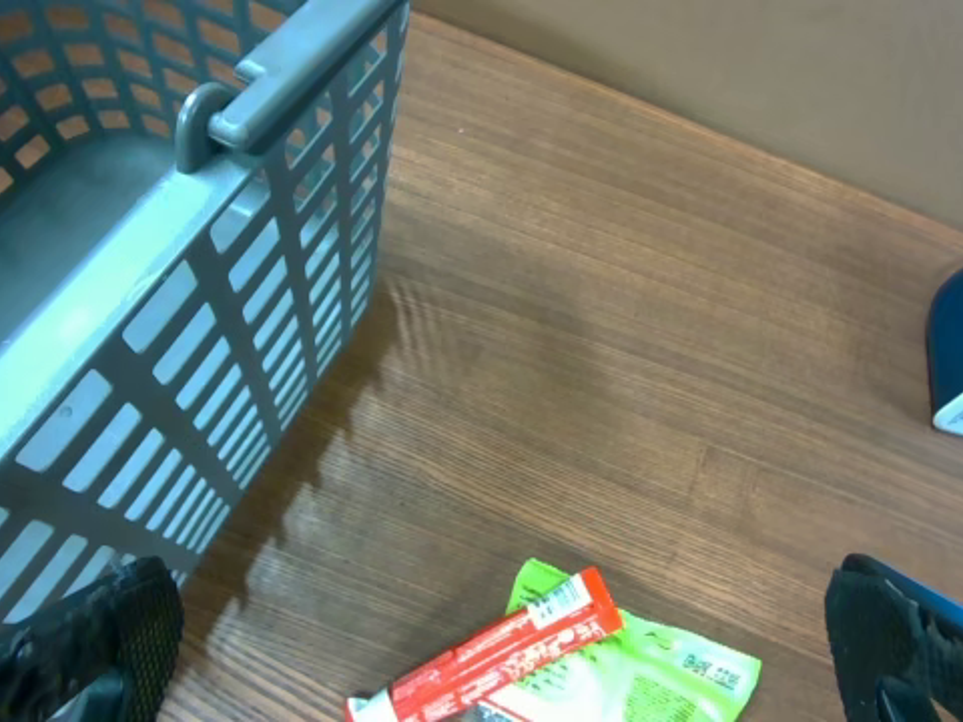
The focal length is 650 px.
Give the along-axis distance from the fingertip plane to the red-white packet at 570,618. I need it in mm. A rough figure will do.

176

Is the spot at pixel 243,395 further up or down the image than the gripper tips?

up

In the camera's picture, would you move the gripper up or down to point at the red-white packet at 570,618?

down

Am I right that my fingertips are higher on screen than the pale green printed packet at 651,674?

yes

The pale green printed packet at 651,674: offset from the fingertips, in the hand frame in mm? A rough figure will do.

right 78, then down 230, then forward 167

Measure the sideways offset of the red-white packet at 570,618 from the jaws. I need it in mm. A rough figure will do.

right 34

